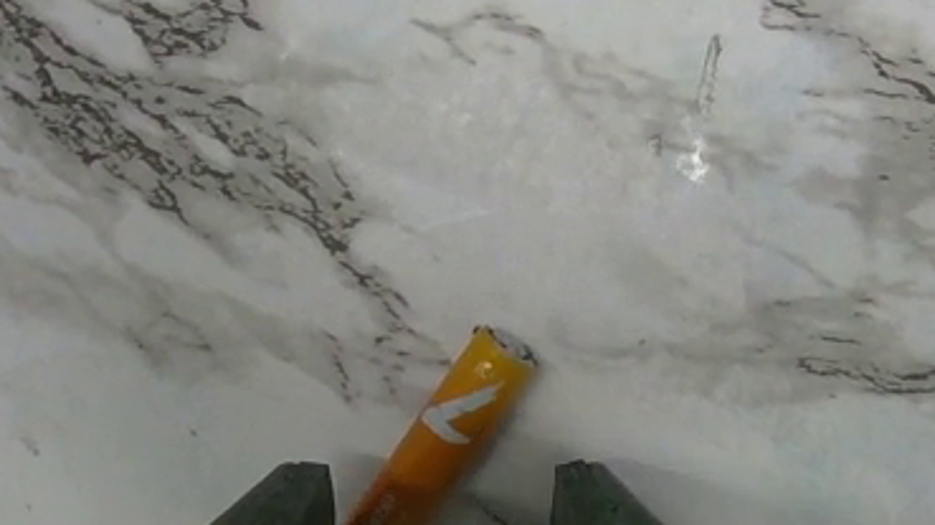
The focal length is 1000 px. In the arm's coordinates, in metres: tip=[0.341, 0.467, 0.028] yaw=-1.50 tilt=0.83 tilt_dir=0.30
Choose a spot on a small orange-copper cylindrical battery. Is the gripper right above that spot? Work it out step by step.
Small orange-copper cylindrical battery: at (490, 376)
Spot straight below the gripper: (445, 487)
Error right in the picture ≈ 0.008 m
Error up in the picture ≈ 0.016 m
Picture right, in the arm's axes = (cos(yaw), sin(yaw)) = (cos(-1.50), sin(-1.50)) = (0.071, -0.997)
Picture up, in the arm's axes = (-sin(yaw), cos(yaw)) = (0.997, 0.071)
Move = error right × picture right + error up × picture up = 0.008 × (0.071, -0.997) + 0.016 × (0.997, 0.071) = (0.017, -0.007) m
New position = tip + move = (0.341, 0.467) + (0.017, -0.007) = (0.358, 0.460) m
Length of the move = √(0.017² + (-0.007)²) = 0.018 m
Lined up (within 0.02 m)? 0.018 < 0.02, so yes
